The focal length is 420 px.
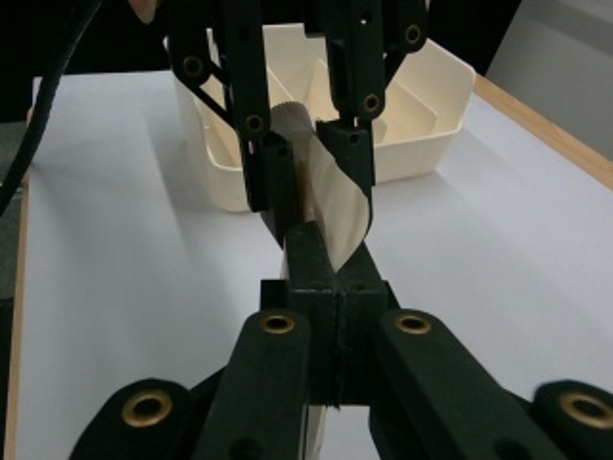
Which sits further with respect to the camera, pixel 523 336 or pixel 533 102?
pixel 533 102

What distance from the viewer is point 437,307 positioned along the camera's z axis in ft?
0.935

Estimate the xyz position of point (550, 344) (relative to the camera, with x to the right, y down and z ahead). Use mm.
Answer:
(156, 73, 274)

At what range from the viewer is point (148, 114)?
419 mm

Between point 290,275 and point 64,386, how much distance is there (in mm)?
195

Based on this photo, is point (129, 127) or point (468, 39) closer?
point (129, 127)

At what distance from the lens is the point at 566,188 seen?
1.346 feet

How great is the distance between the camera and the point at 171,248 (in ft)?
0.964

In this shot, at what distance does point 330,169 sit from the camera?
10.5 cm

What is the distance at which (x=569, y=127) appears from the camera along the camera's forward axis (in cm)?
142.9

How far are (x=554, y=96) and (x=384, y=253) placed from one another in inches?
56.35

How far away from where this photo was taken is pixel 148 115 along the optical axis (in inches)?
16.43

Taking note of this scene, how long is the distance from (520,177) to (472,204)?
8.0 cm

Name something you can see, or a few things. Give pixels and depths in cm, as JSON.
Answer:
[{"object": "tray", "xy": [424, 115], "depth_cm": 36.2}, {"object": "pouch", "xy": [328, 206], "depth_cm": 9.9}]

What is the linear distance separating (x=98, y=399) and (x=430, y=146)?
0.303 meters

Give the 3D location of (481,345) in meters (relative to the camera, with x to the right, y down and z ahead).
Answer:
(0.109, 0.073, 0.267)

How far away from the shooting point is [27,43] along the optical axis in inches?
42.28
